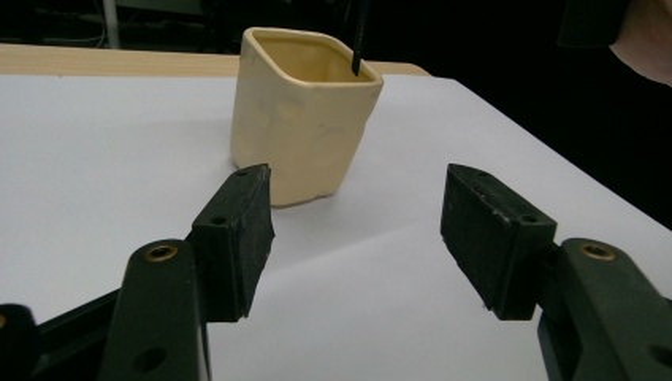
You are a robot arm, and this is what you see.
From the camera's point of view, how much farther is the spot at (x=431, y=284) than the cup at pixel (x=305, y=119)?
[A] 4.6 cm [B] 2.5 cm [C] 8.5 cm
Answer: [A] 4.6 cm
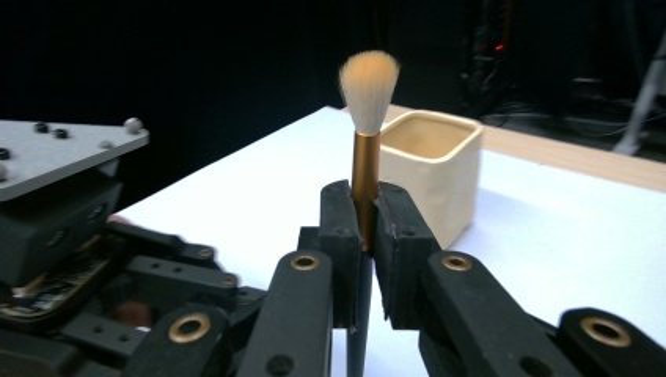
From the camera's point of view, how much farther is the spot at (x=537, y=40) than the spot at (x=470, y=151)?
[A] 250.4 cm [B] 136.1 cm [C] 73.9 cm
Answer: [B] 136.1 cm
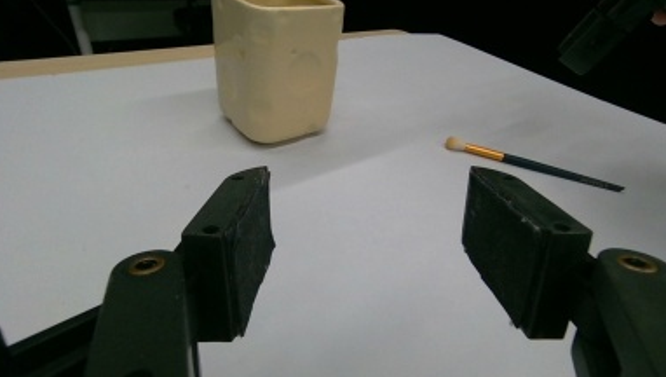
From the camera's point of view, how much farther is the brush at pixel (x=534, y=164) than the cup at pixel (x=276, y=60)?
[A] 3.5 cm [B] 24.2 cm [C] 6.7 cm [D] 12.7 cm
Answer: [C] 6.7 cm
